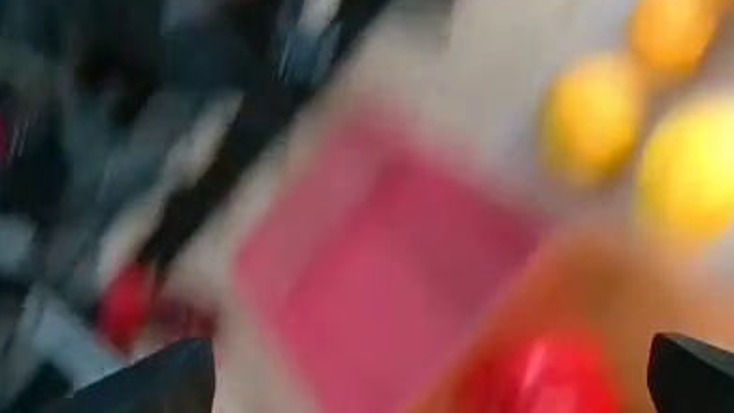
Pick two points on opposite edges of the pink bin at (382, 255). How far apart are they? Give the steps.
True size ≈ 21.8 cm
Edges: (294, 368), (446, 171)
Apparent size = √((446 - 294)² + (368 - 171)²) = 249 px
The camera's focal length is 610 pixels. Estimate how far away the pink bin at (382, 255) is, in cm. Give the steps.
Depth = focal length · true size / apparent size = 610 · 21.8 / 249 = 53.4 cm
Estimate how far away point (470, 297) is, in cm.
45.9
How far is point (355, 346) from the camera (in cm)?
50.6
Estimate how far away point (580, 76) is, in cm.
41.5
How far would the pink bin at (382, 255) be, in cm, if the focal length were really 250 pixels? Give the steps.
Depth = focal length · true size / apparent size = 250 · 21.8 / 249 = 21.9 cm
